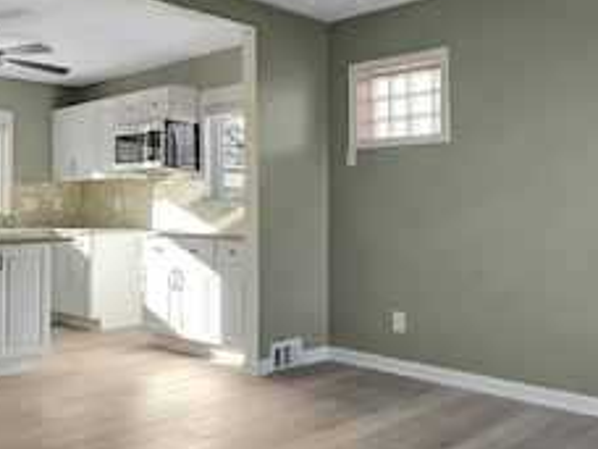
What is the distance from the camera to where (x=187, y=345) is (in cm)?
515

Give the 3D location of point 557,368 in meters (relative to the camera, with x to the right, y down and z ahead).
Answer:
(1.42, 0.80, 3.79)

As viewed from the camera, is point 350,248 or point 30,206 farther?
point 30,206

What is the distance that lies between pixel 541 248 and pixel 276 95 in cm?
195

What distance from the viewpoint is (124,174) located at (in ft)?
21.0

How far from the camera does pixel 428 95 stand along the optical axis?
4.39 m

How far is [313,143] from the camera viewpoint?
4798 mm

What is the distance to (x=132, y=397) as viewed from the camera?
3827 millimetres

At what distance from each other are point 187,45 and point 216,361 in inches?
105

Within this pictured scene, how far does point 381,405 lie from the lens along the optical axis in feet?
12.2

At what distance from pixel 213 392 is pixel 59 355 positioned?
1.62 m

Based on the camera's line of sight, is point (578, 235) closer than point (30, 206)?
Yes

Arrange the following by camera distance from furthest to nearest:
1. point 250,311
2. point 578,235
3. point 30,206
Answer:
point 30,206, point 250,311, point 578,235

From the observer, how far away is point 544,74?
12.5ft

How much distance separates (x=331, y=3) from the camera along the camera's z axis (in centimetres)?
449

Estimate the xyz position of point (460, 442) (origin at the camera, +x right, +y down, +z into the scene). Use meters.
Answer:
(0.74, 1.01, 3.16)

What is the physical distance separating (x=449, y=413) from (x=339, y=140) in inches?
82.0

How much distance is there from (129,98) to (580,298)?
14.2 feet

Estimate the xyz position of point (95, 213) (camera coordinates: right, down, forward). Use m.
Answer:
(-2.25, -0.12, 7.28)

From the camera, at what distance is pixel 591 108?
12.0 feet

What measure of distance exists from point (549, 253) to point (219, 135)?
3221 millimetres

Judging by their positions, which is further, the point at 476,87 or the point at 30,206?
the point at 30,206

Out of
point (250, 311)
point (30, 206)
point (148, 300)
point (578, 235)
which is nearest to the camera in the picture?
point (578, 235)
